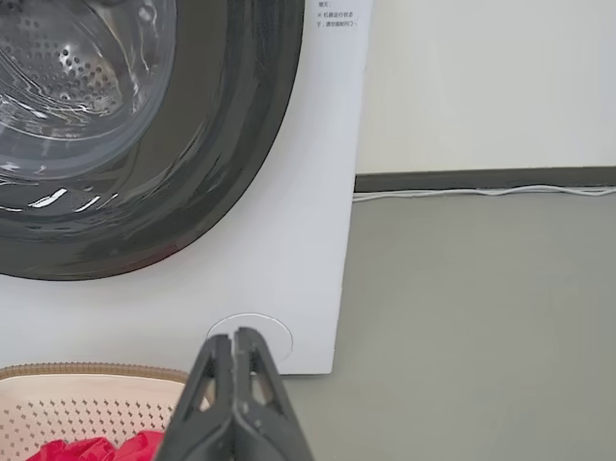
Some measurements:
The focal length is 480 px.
The camera's distance to the spot at (529, 378) is greater than its distance to the spot at (144, 91) by 26.4 cm.
The front-to-back separation from the spot at (548, 373) back to the spot at (584, 171) is 38.4 cm.
The spot at (221, 119) is at a depth of 38.6 cm.
The range from the camera to the spot at (424, 255) is 87.5 cm.
A straight line from the spot at (208, 304) to the spot at (548, 373) would be 46.0 cm long.
The distance from the camera to the spot at (208, 304) is 54.3 cm.
